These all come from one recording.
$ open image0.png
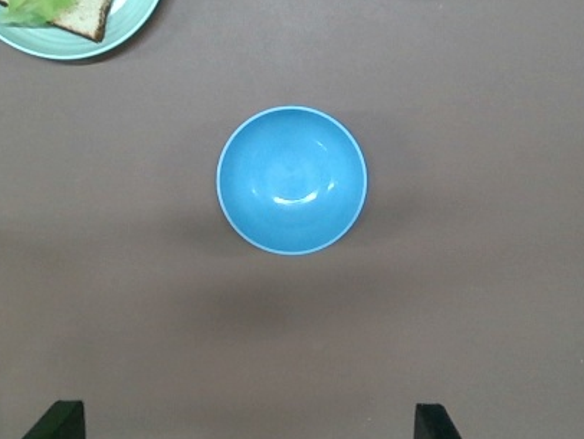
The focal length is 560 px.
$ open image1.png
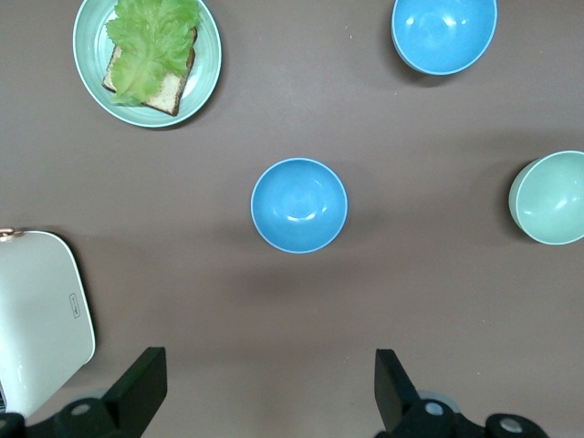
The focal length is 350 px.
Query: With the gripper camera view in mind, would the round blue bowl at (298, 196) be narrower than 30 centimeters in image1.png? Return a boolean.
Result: True
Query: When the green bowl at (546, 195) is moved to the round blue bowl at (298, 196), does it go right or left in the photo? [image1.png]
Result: Left
